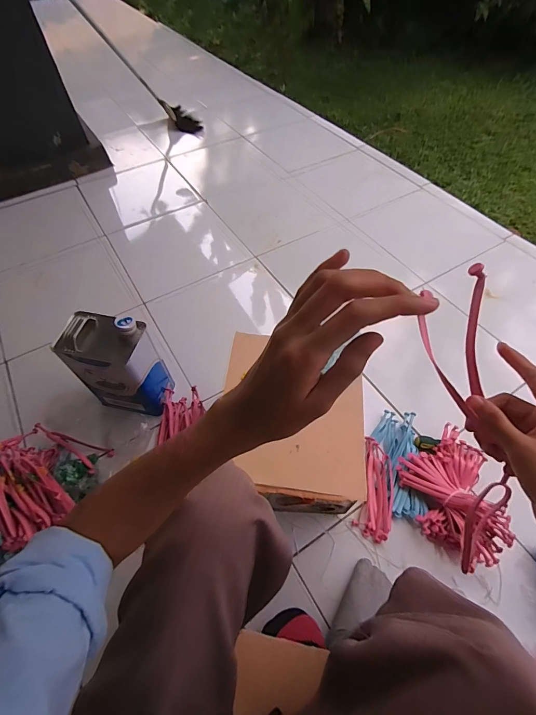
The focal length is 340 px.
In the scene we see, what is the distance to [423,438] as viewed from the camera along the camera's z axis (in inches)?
29.63

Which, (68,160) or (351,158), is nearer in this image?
(68,160)

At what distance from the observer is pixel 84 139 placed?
4.275 ft

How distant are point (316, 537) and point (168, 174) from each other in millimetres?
1750

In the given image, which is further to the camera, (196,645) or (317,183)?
(317,183)

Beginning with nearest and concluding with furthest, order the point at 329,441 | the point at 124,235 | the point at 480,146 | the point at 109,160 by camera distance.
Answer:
the point at 329,441
the point at 109,160
the point at 124,235
the point at 480,146

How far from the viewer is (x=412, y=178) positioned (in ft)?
4.430

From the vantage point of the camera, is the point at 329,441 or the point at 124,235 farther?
the point at 124,235

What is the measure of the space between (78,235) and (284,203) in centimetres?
85.0

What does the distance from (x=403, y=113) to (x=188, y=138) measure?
1356 mm

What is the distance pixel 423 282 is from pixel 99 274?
3.577ft

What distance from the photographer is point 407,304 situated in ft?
0.582

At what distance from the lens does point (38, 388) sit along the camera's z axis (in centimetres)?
105.2

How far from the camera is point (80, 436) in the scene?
30.59 inches

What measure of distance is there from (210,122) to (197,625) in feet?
7.496

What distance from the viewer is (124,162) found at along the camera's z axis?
1430mm

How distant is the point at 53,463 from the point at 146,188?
1.372 meters

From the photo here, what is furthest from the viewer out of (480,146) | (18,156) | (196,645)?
(480,146)

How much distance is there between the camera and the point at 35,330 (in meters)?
1.125

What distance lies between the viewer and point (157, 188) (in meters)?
1.678

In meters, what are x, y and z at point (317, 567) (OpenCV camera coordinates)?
(0.093, 0.395, 0.633)

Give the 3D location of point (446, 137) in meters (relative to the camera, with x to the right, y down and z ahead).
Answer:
(1.009, -1.245, 1.901)

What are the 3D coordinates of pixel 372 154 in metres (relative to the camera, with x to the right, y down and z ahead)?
(0.448, -0.874, 1.444)
